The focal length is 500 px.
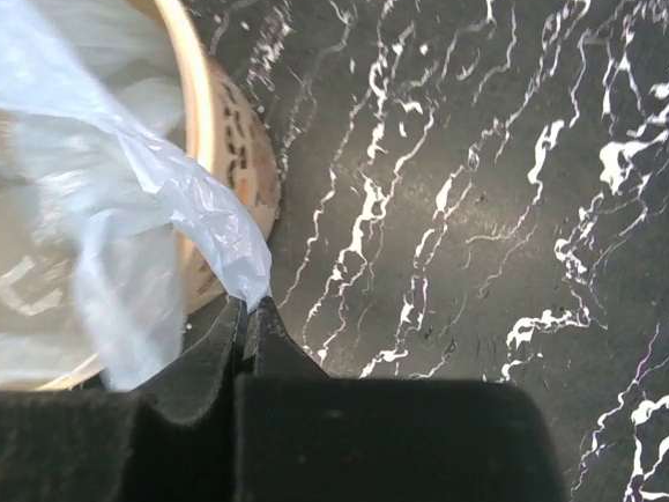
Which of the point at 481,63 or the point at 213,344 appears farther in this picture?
the point at 481,63

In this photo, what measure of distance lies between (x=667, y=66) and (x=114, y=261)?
431 mm

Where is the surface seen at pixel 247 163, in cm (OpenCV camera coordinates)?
(-5.1, -5.1, 28.8)

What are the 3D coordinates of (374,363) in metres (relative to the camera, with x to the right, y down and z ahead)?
(0.033, 0.096, 0.433)

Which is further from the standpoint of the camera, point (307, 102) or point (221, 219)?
point (307, 102)

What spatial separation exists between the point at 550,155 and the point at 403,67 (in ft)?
0.448

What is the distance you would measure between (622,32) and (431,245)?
21.7 cm

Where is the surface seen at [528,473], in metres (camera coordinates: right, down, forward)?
(0.012, 0.013, 0.031)

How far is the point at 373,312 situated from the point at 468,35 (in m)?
0.240

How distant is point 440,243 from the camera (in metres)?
0.425

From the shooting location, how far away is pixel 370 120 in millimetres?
427

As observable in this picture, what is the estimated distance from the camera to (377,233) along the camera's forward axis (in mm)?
429

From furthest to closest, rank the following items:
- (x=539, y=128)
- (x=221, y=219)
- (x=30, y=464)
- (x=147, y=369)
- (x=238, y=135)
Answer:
(x=539, y=128) → (x=238, y=135) → (x=147, y=369) → (x=221, y=219) → (x=30, y=464)

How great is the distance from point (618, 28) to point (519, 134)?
0.349ft

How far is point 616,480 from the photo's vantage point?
16.50 inches

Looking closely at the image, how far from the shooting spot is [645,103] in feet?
1.341

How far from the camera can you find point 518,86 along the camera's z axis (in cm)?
41.6

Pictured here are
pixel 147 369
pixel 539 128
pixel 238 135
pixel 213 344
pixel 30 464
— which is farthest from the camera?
pixel 539 128

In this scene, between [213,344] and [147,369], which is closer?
[213,344]

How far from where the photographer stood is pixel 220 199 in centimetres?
14.3

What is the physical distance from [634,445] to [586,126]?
251mm

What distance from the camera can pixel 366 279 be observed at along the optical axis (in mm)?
431

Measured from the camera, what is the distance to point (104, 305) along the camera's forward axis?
0.537ft
